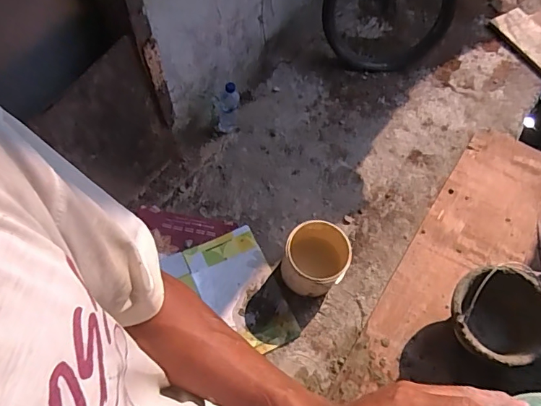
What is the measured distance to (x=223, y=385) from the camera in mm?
385

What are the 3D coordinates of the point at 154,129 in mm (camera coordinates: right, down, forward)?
(-339, -215, 1344)

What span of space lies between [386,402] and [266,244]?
3.587 feet

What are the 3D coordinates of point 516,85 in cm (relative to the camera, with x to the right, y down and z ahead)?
(89.8, -42.9, 167.5)

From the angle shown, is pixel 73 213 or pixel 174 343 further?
pixel 174 343

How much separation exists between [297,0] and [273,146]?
0.55 meters

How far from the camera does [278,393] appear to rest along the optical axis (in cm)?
36.9

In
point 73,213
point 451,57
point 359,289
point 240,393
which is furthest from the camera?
point 451,57

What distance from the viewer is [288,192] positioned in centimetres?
150.3

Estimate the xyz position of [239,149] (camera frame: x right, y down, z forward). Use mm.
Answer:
(-106, -181, 1560)

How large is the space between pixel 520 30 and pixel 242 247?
1358 millimetres

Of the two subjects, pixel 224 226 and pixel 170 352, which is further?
pixel 224 226

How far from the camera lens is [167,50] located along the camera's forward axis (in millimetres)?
1210

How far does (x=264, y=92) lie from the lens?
5.442 ft

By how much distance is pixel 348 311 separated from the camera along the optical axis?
1.35m

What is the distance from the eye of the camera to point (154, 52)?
45.57 inches

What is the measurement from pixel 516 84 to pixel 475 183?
1.508 feet

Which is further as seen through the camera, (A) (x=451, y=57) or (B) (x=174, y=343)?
(A) (x=451, y=57)

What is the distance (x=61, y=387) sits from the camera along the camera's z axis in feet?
0.74

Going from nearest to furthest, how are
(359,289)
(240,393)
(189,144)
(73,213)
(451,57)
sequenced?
1. (73,213)
2. (240,393)
3. (359,289)
4. (189,144)
5. (451,57)

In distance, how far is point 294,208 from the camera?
1.48 m

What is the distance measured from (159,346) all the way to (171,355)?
13 millimetres

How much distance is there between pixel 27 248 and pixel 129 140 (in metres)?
1.05
